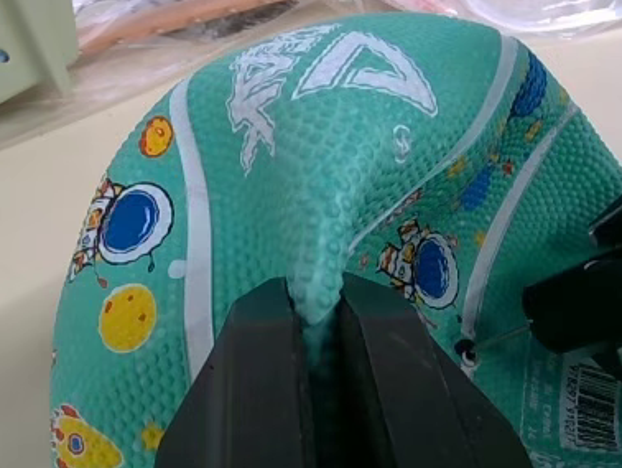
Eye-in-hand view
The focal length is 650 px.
**Need the closer of the spot at pixel (303, 366) and the spot at pixel (621, 25) to the camera.**
The spot at pixel (303, 366).

**Need the closer of the spot at pixel (267, 7) and the spot at pixel (555, 112) to the camera.**
The spot at pixel (555, 112).

**Need the closer of the spot at pixel (60, 38) and the spot at pixel (91, 30) to the camera.**
The spot at pixel (60, 38).

**What's the camera depth reading for the spot at pixel (209, 366)? In millimeters, please.**
72 millimetres.

**Please determine how far apart the spot at pixel (209, 366) and the spot at pixel (267, 7) are. In millimeters, please.**
491 millimetres.

